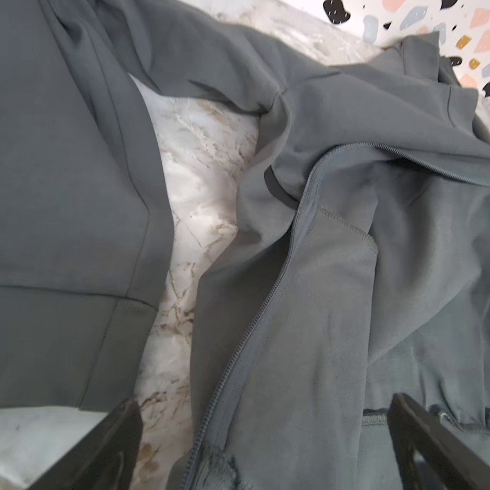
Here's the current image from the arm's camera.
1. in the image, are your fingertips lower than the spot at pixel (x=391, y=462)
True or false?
False.
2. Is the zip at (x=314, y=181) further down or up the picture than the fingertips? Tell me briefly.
The zip at (x=314, y=181) is further up in the picture.
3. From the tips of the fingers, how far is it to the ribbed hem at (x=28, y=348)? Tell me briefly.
4.9 inches from the fingertips.
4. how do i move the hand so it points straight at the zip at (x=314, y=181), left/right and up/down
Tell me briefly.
Move 1.8 inches to the right and 1.5 inches up.
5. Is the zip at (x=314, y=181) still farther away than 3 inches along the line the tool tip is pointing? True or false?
True
